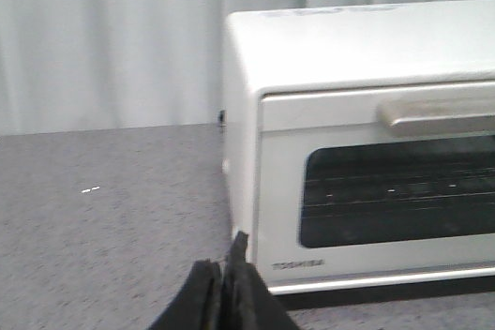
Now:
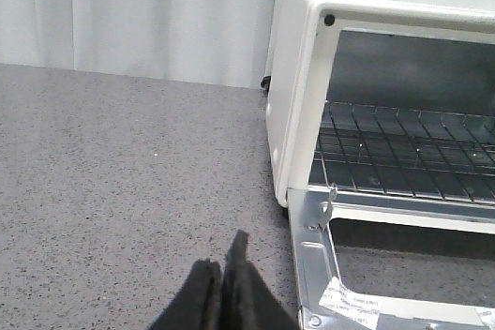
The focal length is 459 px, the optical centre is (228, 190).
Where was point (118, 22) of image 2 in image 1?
[54, 78]
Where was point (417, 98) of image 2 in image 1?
hidden
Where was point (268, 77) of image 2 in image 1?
[224, 113]
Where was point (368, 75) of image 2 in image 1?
hidden
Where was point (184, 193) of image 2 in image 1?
[147, 281]
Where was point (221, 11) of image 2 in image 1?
[163, 51]
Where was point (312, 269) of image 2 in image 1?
out of view
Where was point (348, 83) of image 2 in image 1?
hidden
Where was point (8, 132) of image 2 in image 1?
out of view
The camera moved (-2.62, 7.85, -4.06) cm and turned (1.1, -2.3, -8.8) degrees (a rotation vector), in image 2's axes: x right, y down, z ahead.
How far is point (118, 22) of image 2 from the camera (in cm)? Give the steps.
Same point in image 1: (54, 78)
Lens distortion: small
With the camera's turn undone = (54, 78) rotated by (-1.1, 2.3, 8.8) degrees = (94, 65)
Parallax in y = 65 - 22 = 43 px
Pixels from centre = 65 - 190 = -125 px
Depth = (focal length * move down - pixels from centre * move ahead) / parallax = (459 * 7.85 - (-125) * (-4.06)) / 43 = (3603.15 - 507.5) / 43 = 3095.65 / 43 = 72.0 cm
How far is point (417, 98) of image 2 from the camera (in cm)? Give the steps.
Same point in image 1: hidden, so can't triangulate
Depth by eye: about 61.1 cm
